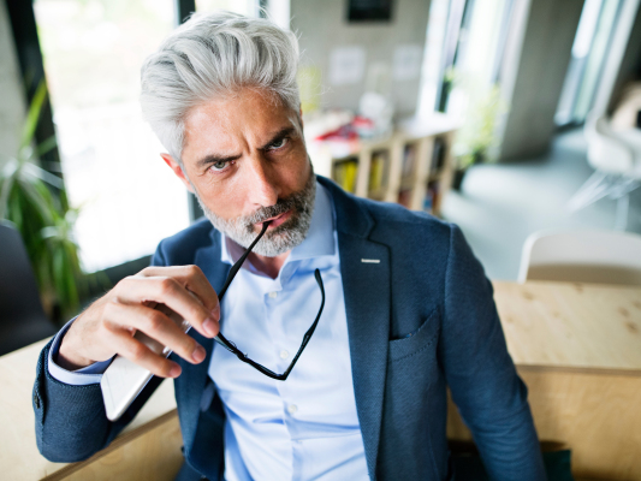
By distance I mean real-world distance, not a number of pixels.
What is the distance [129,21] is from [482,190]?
373cm

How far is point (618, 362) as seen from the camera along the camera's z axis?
42.9 inches

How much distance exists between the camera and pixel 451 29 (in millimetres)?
4087

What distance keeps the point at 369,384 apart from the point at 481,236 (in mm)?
3153

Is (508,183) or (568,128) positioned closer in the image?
(508,183)

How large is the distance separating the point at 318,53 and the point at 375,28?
600 mm

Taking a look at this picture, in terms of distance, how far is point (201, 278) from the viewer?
26.0 inches

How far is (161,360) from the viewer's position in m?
0.62

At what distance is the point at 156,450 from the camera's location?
1.01 m

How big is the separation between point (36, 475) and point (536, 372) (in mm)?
1188

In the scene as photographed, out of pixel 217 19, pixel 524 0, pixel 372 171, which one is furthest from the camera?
pixel 524 0

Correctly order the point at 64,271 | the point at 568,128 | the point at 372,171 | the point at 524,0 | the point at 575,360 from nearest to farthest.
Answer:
the point at 575,360 < the point at 64,271 < the point at 372,171 < the point at 524,0 < the point at 568,128

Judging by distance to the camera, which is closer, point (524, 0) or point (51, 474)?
point (51, 474)

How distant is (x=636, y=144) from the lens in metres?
4.19

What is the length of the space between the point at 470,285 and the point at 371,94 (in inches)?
115

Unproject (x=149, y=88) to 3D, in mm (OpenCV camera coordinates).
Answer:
(-331, -295, 779)

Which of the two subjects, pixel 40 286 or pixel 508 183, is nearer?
pixel 40 286

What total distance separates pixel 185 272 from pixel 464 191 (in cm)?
434

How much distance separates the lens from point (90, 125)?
7.86 feet

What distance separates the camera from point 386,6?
129 inches

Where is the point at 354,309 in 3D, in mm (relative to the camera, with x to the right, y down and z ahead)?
(72, 149, 887)

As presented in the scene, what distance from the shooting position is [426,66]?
4112 mm

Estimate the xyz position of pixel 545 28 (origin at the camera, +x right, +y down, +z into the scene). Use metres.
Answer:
(2.57, -2.43, 4.79)
